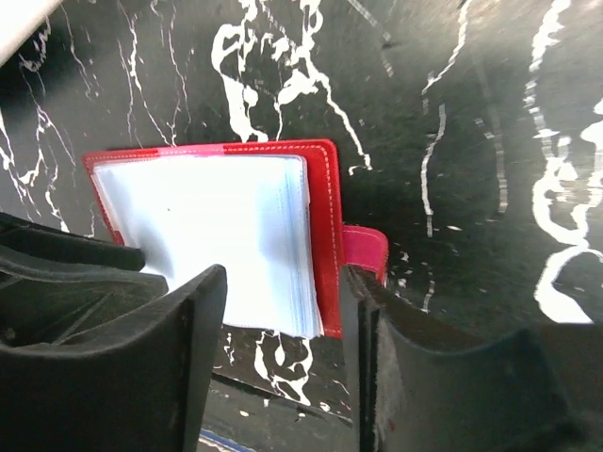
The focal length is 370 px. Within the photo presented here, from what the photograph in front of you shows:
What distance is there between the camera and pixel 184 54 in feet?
0.58

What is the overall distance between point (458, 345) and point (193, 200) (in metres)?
0.15

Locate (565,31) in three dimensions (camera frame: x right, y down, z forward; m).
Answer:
(0.084, -0.063, 0.117)

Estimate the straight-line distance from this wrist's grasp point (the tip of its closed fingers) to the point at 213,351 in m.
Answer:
0.04

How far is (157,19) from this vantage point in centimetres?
17.5

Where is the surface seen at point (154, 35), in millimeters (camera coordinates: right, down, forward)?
(-72, -95, 179)

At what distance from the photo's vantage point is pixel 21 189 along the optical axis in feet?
0.90

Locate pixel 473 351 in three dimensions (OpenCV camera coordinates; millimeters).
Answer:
(21, 15, 44)

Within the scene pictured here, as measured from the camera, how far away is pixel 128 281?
0.621 ft

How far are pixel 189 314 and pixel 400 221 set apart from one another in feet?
0.33

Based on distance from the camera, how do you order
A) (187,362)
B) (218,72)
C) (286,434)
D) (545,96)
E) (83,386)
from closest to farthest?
(83,386) < (187,362) < (545,96) < (218,72) < (286,434)

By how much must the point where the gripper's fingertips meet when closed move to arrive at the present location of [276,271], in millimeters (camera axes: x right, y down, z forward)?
(-5, 4, 35)

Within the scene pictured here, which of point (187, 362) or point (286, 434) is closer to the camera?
point (187, 362)

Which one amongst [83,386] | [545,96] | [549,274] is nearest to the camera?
[83,386]

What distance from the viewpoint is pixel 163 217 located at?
0.21m

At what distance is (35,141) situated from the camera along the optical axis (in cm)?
24.6

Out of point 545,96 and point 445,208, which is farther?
point 445,208

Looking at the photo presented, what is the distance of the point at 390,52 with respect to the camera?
5.51 inches

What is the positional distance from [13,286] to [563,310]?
0.23 meters

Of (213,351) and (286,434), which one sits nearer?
(213,351)

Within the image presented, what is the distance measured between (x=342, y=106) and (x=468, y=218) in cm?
7.0

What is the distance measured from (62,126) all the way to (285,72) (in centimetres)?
15.9

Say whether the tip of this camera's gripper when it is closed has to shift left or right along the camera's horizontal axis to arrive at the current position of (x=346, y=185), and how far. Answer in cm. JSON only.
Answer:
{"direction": "right", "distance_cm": 2.8}

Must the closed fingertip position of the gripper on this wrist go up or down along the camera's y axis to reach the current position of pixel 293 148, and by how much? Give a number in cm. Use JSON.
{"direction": "up", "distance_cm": 5.3}

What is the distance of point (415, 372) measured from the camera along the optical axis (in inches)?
2.55

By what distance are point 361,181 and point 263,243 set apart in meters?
0.06

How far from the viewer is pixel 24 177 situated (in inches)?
10.53
